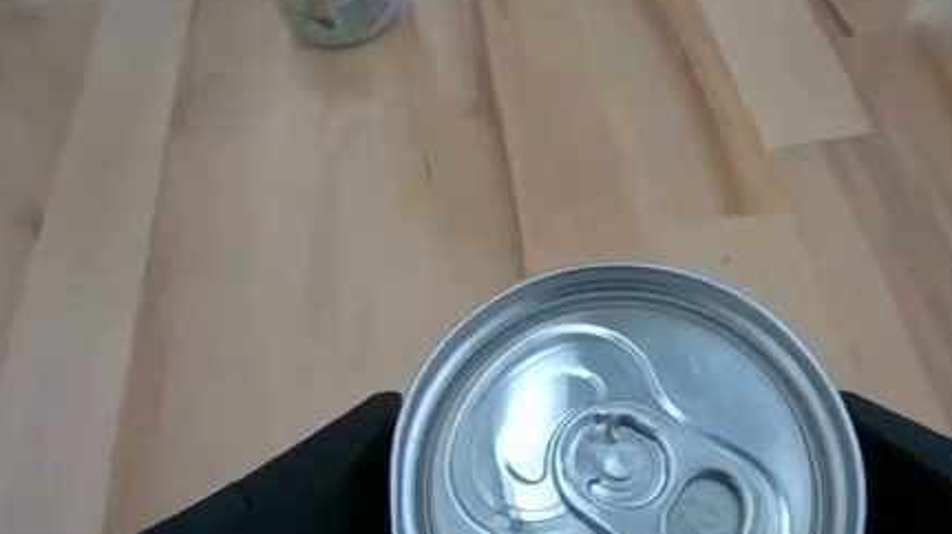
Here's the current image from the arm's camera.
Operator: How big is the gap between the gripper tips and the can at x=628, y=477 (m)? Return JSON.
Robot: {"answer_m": 0.028}
